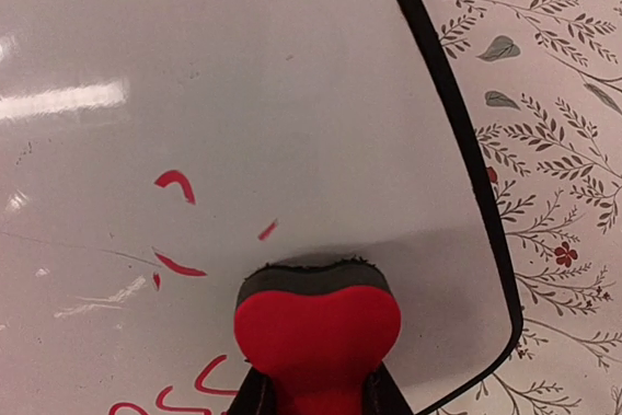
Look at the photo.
- According to the camera on the gripper, do we move up or down to point at the whiteboard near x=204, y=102?
= up
- The gripper needs to line up with the whiteboard; what side-to-side move does that take (cm)?
= 2.4 to the left
- How far ahead, along the approach direction, is the whiteboard from the gripper fingers (cm)? Leave out the unit.
= 1.2
